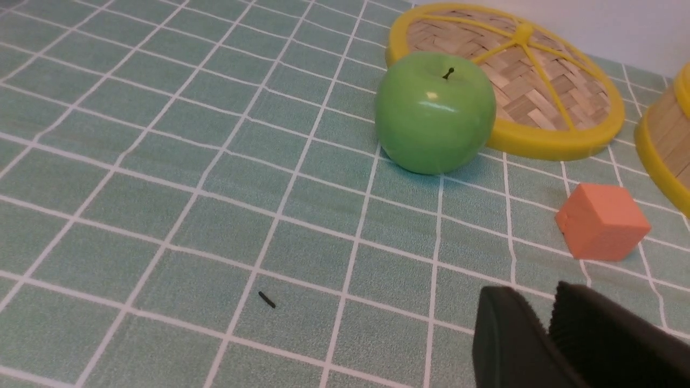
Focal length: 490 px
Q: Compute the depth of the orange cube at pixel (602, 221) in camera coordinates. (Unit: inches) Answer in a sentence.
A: Seen from the camera, the orange cube at pixel (602, 221) lies at a depth of 11.5 in.
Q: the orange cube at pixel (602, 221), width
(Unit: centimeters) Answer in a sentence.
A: The width across the orange cube at pixel (602, 221) works out to 4.9 cm.
